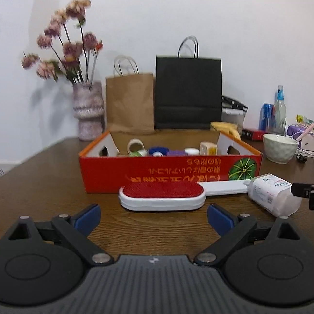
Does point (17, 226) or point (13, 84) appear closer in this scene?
point (17, 226)

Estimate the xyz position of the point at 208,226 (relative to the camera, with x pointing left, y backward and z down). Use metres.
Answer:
(-0.069, -0.222, 0.094)

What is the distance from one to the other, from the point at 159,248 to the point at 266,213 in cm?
17.7

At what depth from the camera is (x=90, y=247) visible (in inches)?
2.55

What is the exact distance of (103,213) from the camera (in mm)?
253

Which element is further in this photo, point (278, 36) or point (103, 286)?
point (278, 36)

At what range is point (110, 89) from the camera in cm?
70.8

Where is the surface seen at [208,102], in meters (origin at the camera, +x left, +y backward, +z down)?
(-0.193, -0.640, -0.207)

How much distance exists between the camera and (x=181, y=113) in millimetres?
660

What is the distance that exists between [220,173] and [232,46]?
2.243 feet

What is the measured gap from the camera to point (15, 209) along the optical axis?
0.776ft

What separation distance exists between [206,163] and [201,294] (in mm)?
261

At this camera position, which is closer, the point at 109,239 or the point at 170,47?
the point at 109,239

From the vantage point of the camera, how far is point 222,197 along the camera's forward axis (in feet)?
0.955

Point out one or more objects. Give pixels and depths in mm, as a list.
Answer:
- white label (274, 193): 219 mm
- red cardboard box (170, 172): 293 mm

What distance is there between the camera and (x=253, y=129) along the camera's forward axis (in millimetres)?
729

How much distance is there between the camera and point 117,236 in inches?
8.16

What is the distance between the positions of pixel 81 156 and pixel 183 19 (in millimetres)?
749
